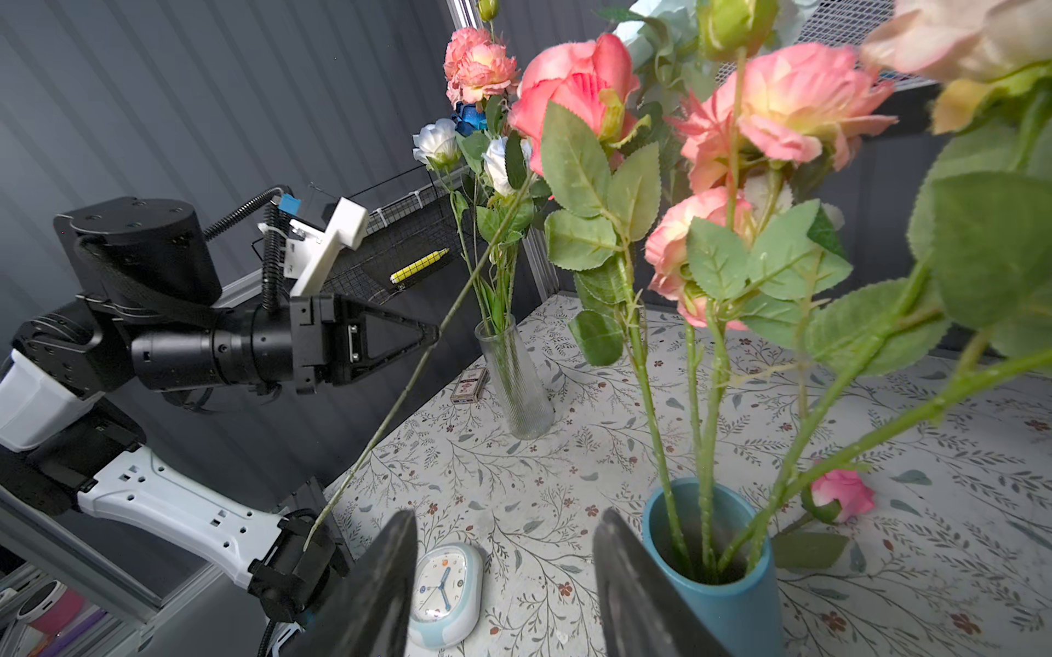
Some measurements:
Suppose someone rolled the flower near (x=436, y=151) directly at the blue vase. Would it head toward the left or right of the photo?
right
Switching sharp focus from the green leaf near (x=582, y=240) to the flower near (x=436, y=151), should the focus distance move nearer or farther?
farther
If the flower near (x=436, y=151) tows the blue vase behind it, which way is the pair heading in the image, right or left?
left
